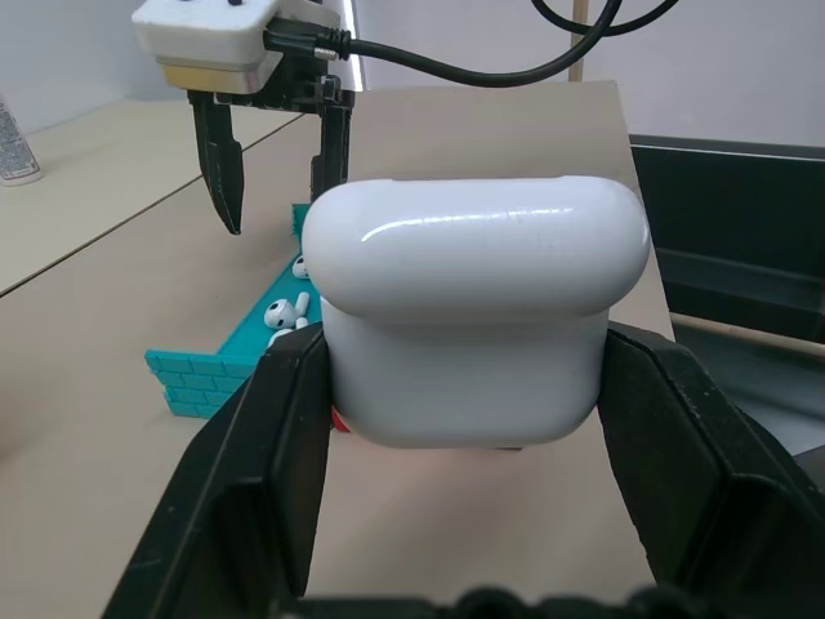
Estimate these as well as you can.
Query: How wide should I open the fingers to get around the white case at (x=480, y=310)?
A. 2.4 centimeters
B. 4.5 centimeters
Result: B. 4.5 centimeters
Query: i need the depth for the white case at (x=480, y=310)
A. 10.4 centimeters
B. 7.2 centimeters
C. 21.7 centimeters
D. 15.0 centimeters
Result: B. 7.2 centimeters
